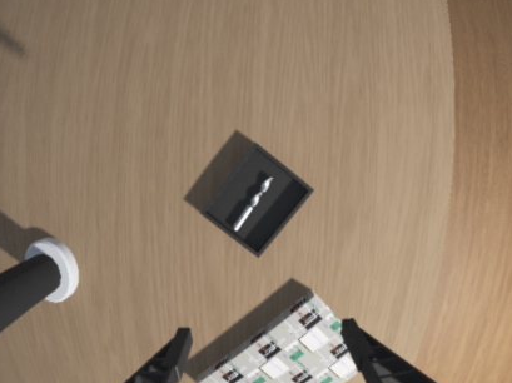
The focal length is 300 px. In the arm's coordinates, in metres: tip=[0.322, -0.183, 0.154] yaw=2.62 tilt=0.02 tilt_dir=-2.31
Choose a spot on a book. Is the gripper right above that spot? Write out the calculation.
Book: at (282, 366)
Where the gripper would land: (260, 231)
Error right in the image: about 0.019 m
Error up in the image: about -0.179 m
Image right, in the arm's axes = (cos(yaw), sin(yaw)) = (cos(2.62), sin(2.62)) = (-0.867, 0.498)
Image up, in the arm's axes = (-sin(yaw), cos(yaw)) = (-0.498, -0.867)
Move = error right * image right + error up * image up = 0.019 * (-0.867, 0.498) + (-0.179) * (-0.498, -0.867) = (0.073, 0.165) m
New position = tip + move = (0.322, -0.183) + (0.073, 0.165) = (0.395, -0.018) m
Distance to move = sqrt(0.073^2 + 0.165^2) = 0.180 m
Lined up (within 0.02 m)? 0.180 >= 0.02, so no
